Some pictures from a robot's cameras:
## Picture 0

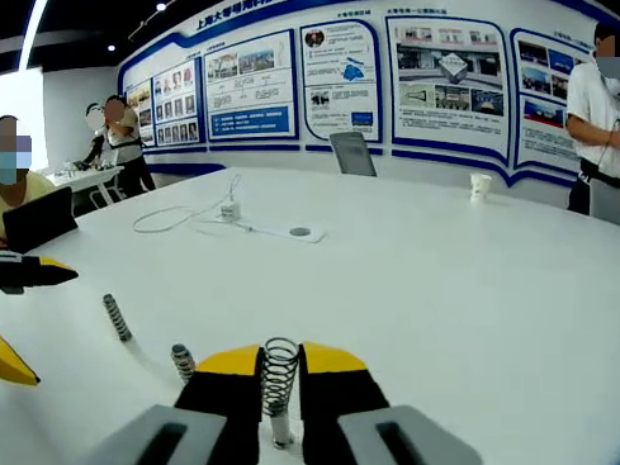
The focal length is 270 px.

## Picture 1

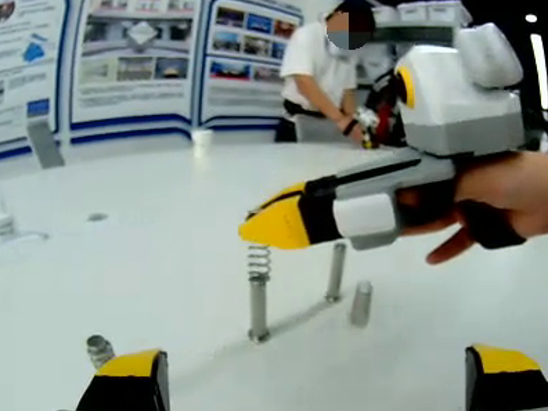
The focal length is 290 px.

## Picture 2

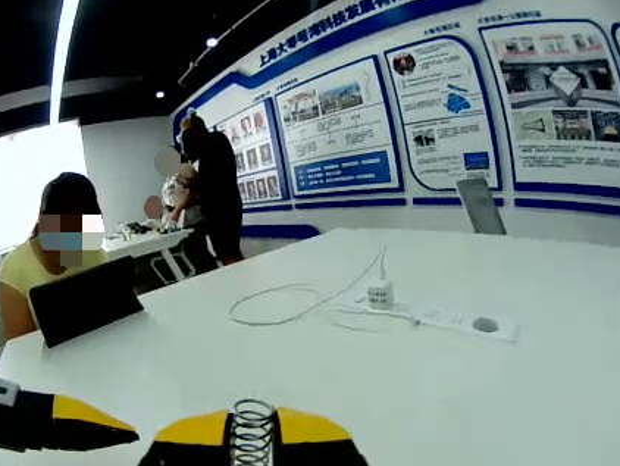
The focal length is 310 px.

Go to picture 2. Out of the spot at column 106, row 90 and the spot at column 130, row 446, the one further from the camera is the spot at column 106, row 90.
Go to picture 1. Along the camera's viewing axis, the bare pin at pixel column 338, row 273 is 25.6 cm out.
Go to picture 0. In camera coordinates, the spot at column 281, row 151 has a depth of 245.3 cm.
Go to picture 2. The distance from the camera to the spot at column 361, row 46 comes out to 210.9 cm.
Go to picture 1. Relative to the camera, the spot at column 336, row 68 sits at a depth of 146.2 cm.
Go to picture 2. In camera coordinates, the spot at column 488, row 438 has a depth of 17.8 cm.
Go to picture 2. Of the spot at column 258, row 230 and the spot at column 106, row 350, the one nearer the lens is the spot at column 106, row 350.
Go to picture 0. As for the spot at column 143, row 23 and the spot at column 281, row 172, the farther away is the spot at column 143, row 23.
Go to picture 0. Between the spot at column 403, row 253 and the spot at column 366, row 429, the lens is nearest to the spot at column 366, row 429.
